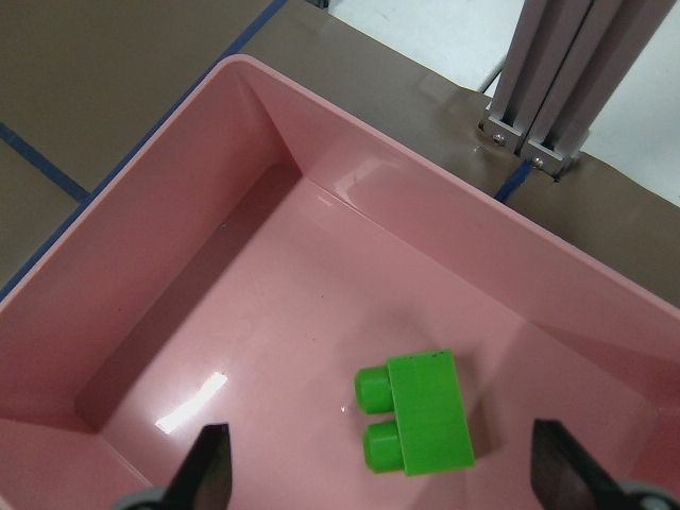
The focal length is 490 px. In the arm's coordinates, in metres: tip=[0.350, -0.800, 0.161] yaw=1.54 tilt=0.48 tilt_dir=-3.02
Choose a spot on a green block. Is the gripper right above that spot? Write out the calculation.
Green block: at (426, 440)
Spot straight below the gripper: (383, 441)
Offset right in the picture ≈ 0.023 m
Offset up in the picture ≈ 0.000 m
Picture right, in the arm's axes = (cos(yaw), sin(yaw)) = (cos(1.54), sin(1.54)) = (0.031, 1.000)
Picture up, in the arm's axes = (-sin(yaw), cos(yaw)) = (-1.000, 0.031)
Move = offset right · picture right + offset up · picture up = 0.023 · (0.031, 1.000) + 0.000 · (-1.000, 0.031) = (0.001, 0.023) m
Target = tip + move = (0.350, -0.800) + (0.001, 0.023) = (0.351, -0.777) m
Length of the move = √(0.001² + 0.023²) = 0.023 m
Lined up (within 0.02 m)? 0.023 ≥ 0.02, so no
